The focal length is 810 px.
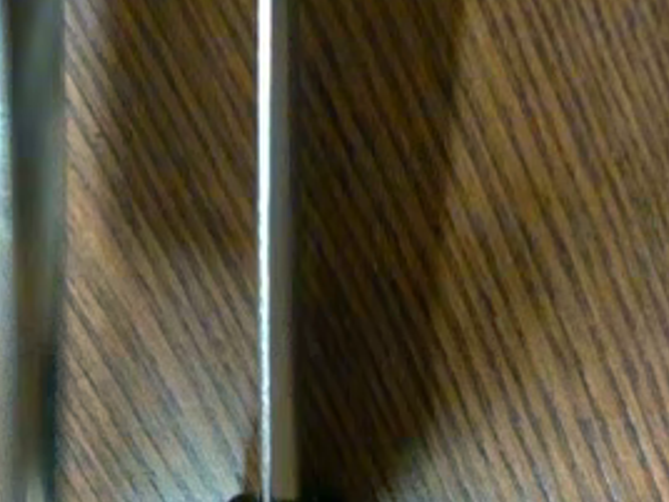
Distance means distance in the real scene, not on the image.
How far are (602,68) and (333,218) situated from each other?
0.031 metres

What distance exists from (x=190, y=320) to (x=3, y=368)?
25 mm

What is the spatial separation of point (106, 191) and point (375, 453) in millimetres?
43

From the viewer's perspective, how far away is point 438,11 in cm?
8.1

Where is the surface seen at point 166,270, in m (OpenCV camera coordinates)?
(-0.019, 0.002, 0.091)

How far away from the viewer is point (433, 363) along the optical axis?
9.2 centimetres

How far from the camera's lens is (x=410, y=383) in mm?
92

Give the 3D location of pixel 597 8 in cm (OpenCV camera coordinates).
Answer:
(2.6, -2.4, 8.0)

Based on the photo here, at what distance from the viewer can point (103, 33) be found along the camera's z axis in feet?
0.278

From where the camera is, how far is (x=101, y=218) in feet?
0.296

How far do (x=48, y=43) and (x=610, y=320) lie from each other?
0.221 feet

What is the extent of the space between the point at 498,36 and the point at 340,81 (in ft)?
0.054

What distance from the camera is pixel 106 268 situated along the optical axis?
0.092m

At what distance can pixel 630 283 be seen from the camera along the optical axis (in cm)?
8.7

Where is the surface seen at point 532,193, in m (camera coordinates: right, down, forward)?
(0.021, -0.006, 0.086)

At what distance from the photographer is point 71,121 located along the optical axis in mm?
88

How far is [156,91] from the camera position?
8.6cm

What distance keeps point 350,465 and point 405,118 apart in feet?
0.134
